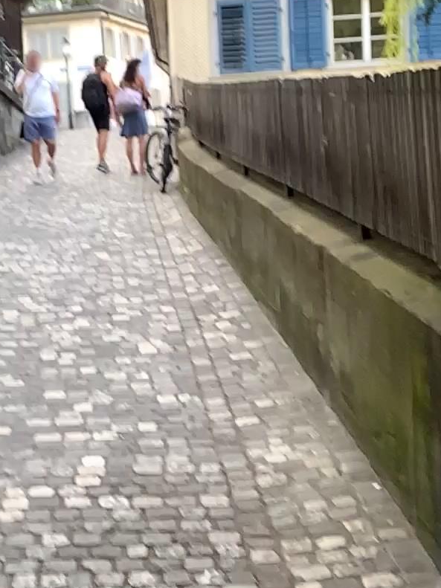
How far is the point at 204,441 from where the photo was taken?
468 cm

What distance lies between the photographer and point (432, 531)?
3493 mm

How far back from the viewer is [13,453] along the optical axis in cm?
459

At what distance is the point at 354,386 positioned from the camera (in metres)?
4.51

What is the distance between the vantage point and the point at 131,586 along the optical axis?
345 cm

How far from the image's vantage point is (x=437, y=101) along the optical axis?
3.36 meters
